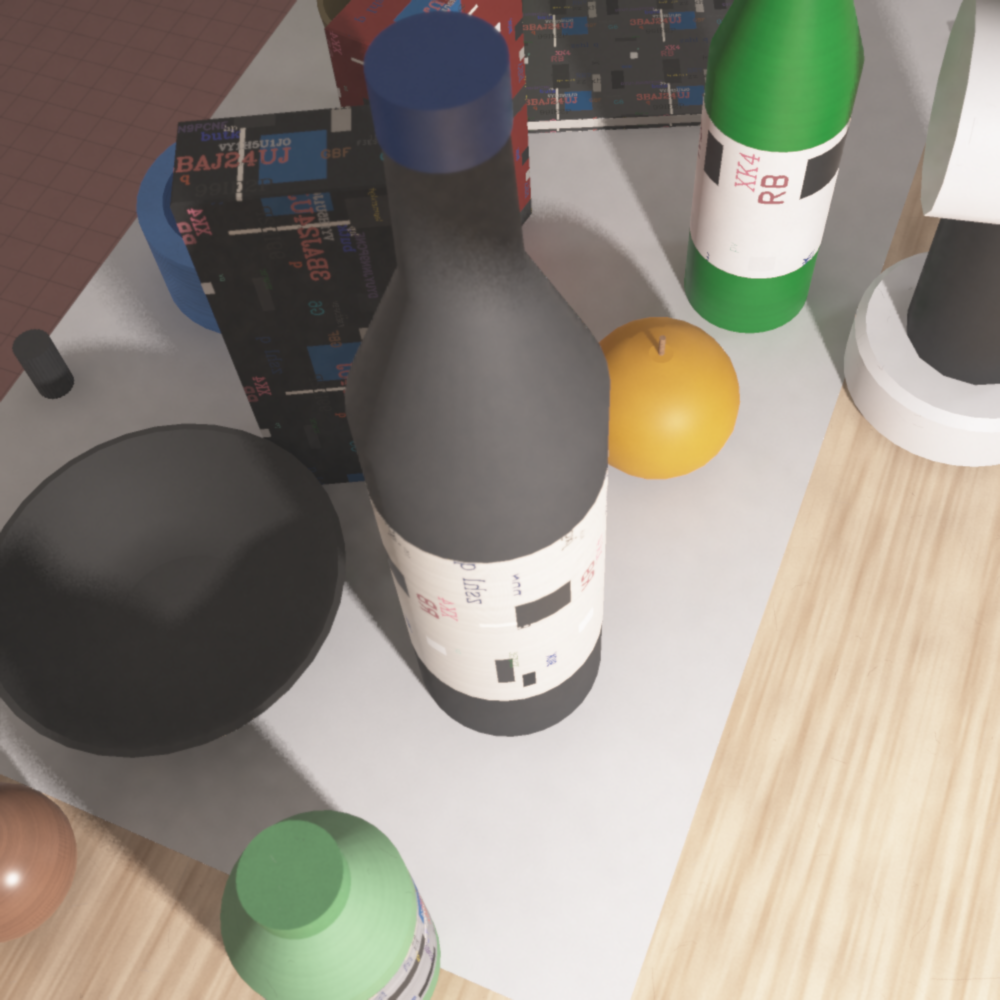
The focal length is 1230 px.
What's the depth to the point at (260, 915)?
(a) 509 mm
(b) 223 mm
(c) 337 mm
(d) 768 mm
c
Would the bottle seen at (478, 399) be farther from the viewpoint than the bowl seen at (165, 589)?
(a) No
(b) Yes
a
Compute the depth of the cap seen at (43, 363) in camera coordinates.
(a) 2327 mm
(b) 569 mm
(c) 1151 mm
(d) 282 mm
b
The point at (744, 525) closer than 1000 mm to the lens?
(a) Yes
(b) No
a
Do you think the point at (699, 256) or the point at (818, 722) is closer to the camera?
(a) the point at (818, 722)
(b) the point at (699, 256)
a
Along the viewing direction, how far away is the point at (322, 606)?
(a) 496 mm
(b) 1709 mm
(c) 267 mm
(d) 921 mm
a
